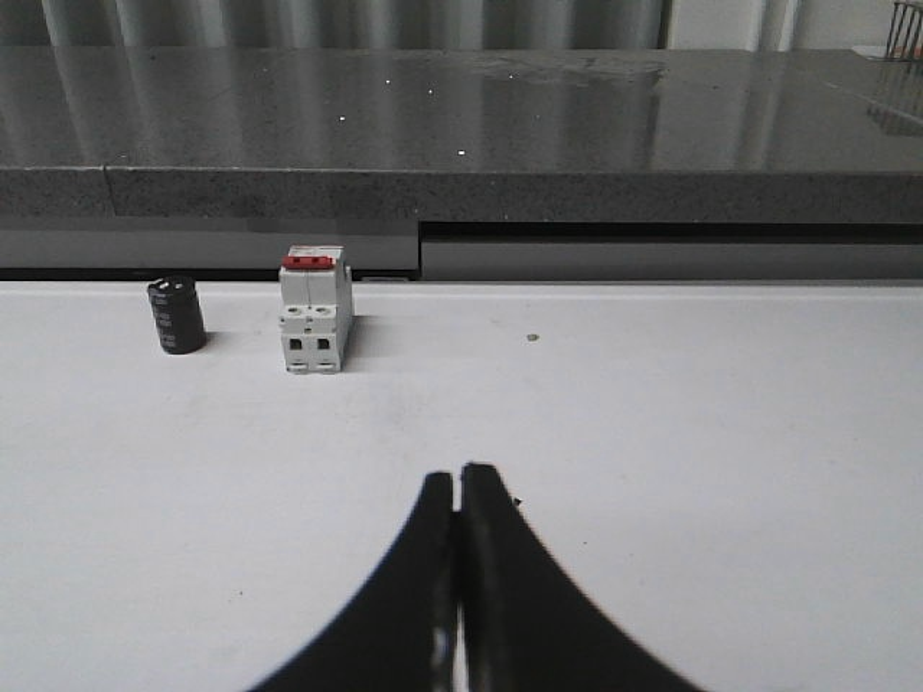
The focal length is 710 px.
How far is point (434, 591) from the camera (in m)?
0.078
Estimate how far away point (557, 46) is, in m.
1.030
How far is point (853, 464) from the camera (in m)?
0.390
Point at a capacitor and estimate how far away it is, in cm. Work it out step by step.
Position in the image: (170, 294)
Opposite edges: (168, 278), (187, 352)
Size in the image = √((187 − 168)² + (352 − 278)²) = 76 px
Actual size ≈ 5.2 cm
Distance = focal length × actual size / size in the image = 710 × 5.2 / 76 = 48.6 cm
